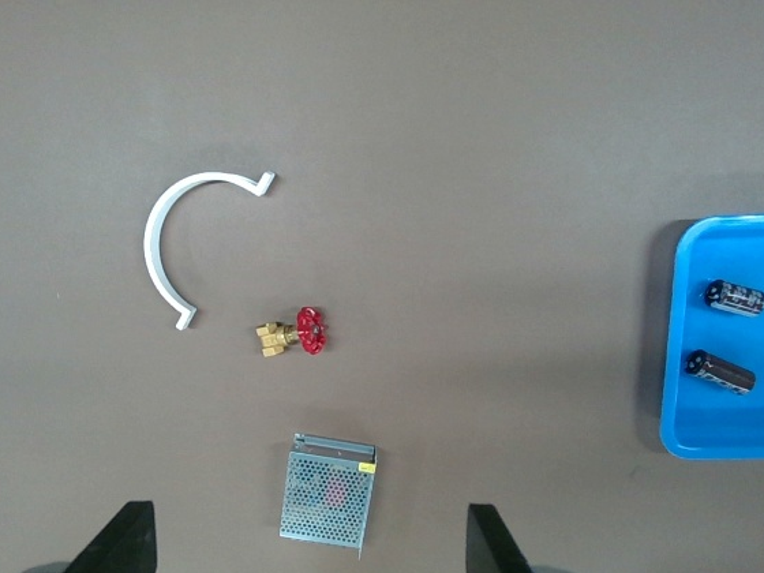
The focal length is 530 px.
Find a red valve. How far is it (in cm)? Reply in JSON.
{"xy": [310, 328], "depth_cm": 55.9}
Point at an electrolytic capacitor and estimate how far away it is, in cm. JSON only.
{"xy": [708, 367], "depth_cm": 56.1}
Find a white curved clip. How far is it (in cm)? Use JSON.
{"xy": [168, 198], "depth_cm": 56.5}
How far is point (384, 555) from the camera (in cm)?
65.9
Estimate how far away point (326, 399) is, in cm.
62.1
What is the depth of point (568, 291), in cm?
58.2
